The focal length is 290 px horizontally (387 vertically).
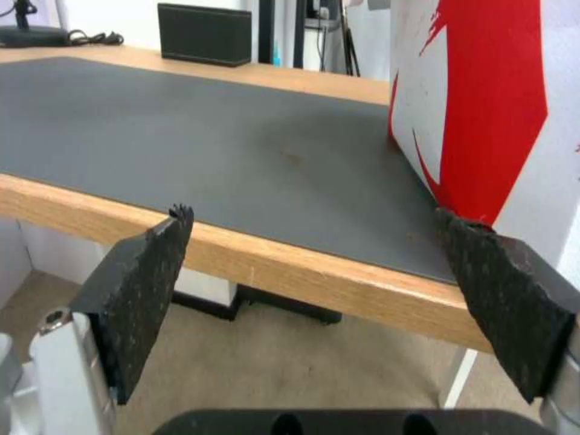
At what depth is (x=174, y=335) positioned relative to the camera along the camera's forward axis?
111.6 cm

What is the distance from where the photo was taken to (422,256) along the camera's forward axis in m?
0.220

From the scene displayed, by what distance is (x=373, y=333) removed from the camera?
1.185 m

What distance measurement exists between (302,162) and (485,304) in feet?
0.807

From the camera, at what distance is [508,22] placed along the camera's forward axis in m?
0.144

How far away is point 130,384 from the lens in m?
0.081

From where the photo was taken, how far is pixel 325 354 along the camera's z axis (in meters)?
1.097

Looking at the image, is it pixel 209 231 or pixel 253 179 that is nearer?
pixel 209 231

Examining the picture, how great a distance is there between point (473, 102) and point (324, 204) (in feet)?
0.423

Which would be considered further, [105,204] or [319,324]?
[319,324]

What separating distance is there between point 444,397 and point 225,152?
3.310 ft

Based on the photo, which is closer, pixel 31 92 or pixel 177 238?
pixel 177 238

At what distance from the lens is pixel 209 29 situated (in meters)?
0.703

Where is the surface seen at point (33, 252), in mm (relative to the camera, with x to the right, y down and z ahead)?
(-1147, 119, 1293)

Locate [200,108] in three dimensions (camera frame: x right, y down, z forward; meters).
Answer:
(-0.137, -0.124, 0.444)

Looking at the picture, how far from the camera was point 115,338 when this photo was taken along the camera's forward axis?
0.076 meters

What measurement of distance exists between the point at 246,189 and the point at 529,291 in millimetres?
225

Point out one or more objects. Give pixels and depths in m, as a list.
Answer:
- bag [484, 102]: 0.163 m
